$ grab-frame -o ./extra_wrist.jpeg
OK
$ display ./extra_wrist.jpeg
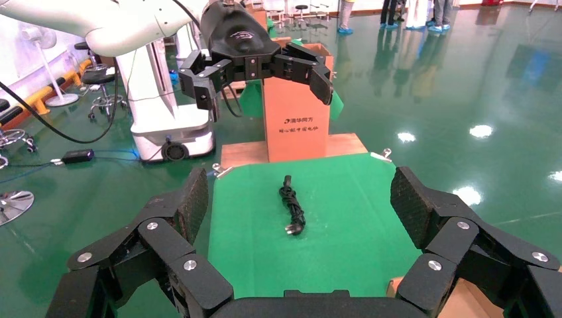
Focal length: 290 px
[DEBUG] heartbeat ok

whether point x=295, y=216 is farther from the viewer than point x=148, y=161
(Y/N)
N
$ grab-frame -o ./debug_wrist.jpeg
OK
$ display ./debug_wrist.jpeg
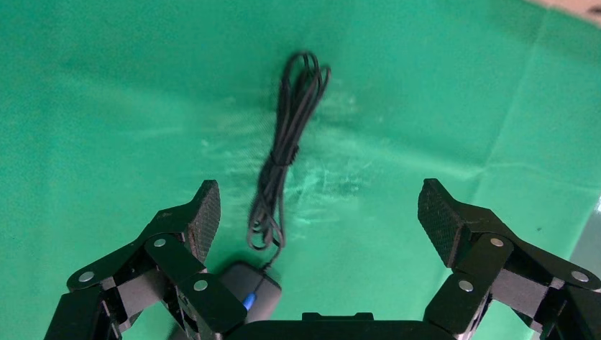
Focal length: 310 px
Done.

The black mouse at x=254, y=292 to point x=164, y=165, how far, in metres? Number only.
0.11
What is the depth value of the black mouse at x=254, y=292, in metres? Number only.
0.23
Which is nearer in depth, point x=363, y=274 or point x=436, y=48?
point x=436, y=48
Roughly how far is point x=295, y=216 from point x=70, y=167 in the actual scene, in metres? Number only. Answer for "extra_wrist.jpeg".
2.06
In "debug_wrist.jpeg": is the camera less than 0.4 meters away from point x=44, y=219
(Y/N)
Y
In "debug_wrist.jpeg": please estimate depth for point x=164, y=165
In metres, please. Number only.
0.21
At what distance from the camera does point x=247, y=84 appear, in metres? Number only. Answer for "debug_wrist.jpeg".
0.20
